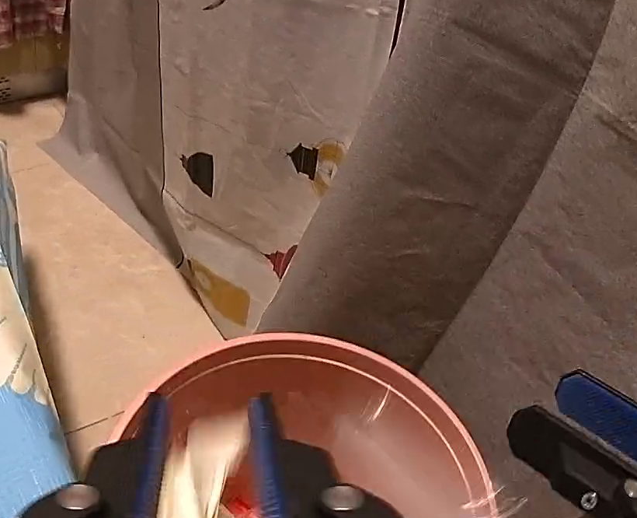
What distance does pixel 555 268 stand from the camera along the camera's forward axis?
0.982 ft

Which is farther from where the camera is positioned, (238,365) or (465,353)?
(465,353)

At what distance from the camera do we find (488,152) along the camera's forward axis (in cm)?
29.9

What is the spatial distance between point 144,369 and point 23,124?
75.7 cm

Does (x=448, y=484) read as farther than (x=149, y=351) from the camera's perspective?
No

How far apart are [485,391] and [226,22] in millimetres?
405

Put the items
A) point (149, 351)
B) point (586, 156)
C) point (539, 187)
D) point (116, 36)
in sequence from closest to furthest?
point (586, 156) → point (539, 187) → point (149, 351) → point (116, 36)

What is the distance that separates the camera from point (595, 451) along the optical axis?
117 mm

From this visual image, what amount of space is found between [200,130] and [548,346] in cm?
42.2

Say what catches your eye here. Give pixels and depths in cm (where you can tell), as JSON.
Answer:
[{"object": "grey hanging cloth", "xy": [599, 168], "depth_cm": 25.9}, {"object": "pink bin", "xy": [363, 358], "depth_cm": 33.7}, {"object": "cream crumpled paper", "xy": [200, 503]}]

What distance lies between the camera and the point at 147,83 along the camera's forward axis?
0.605 m

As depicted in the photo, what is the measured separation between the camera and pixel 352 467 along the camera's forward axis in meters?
0.370

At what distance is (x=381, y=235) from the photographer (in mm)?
342

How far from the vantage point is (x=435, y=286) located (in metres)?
0.361

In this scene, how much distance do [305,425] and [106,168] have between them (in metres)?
0.696

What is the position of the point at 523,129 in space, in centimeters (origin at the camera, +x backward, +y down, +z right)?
(-28.5, -8.3, 13.7)

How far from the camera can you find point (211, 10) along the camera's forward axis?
1.414 ft

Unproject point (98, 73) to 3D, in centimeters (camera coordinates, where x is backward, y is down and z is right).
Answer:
(-77.8, -35.5, -39.3)
